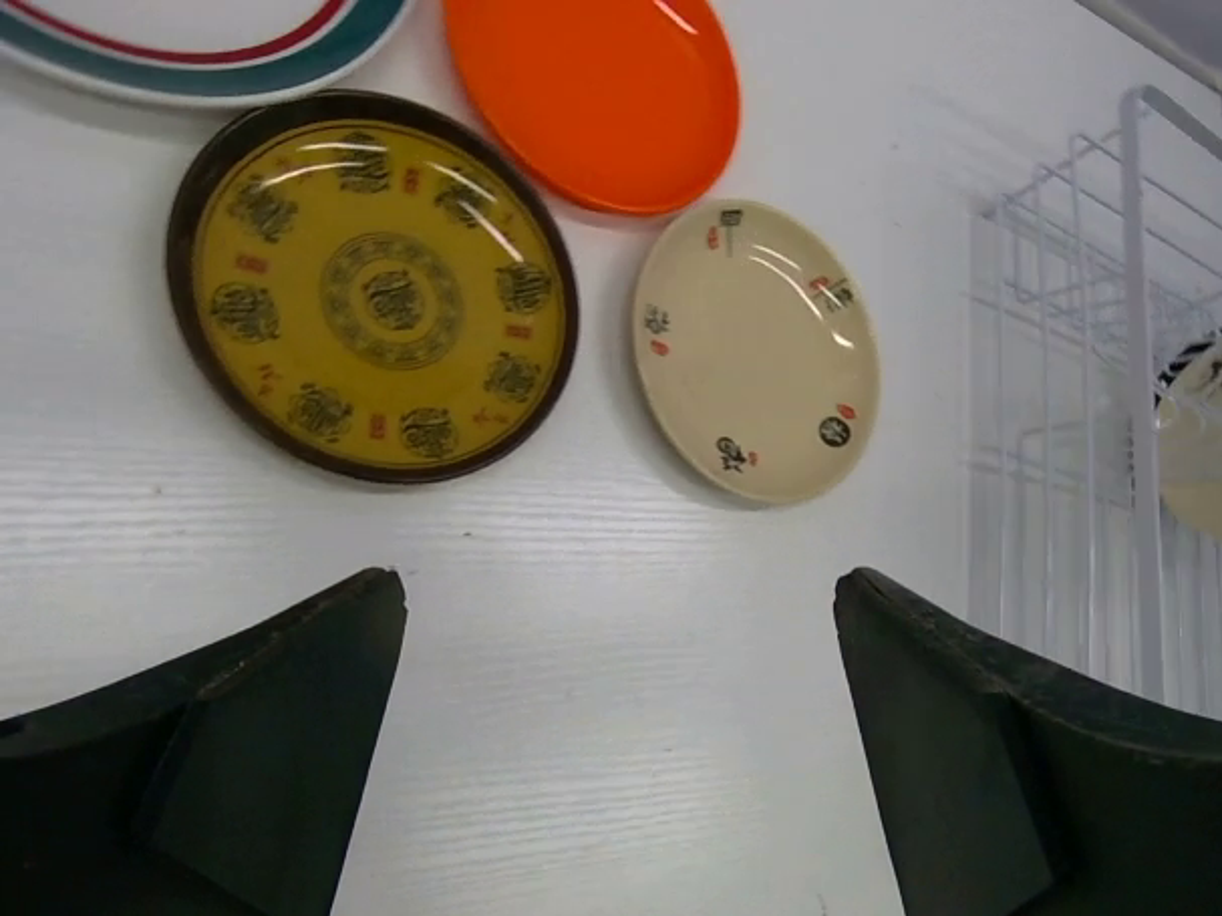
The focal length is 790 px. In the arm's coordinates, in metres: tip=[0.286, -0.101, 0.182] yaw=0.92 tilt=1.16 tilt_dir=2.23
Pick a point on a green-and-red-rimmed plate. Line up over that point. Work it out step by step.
Green-and-red-rimmed plate: at (164, 51)
Spot straight below the gripper: (404, 615)
Offset right in the image ~ -0.096 m
Offset up in the image ~ 0.191 m
Image right, in the arm's axes = (cos(yaw), sin(yaw)) = (cos(0.92), sin(0.92)) = (0.606, 0.796)
Image up, in the arm's axes = (-sin(yaw), cos(yaw)) = (-0.796, 0.606)
Move = offset right * image right + offset up * image up = -0.096 * (0.606, 0.796) + 0.191 * (-0.796, 0.606) = (-0.210, 0.039) m
Target = tip + move = (0.286, -0.101) + (-0.210, 0.039) = (0.076, -0.062) m
Distance to move = sqrt((-0.210)**2 + 0.039**2) = 0.214 m
Lined up to begin with (within 0.02 m)? 0.214 >= 0.02, so no
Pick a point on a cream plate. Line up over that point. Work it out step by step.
Cream plate: at (749, 321)
Spot straight below the gripper: (404, 615)
Offset right in the image ~ 0.162 m
Offset up in the image ~ 0.149 m
Image right, in the arm's axes = (cos(yaw), sin(yaw)) = (cos(0.92), sin(0.92)) = (0.606, 0.796)
Image up, in the arm's axes = (-sin(yaw), cos(yaw)) = (-0.796, 0.606)
Move = offset right * image right + offset up * image up = 0.162 * (0.606, 0.796) + 0.149 * (-0.796, 0.606) = (-0.020, 0.219) m
Target = tip + move = (0.286, -0.101) + (-0.020, 0.219) = (0.266, 0.118) m
Distance to move = sqrt((-0.020)**2 + 0.219**2) = 0.220 m
Lined up to begin with (within 0.02 m)? 0.220 >= 0.02, so no
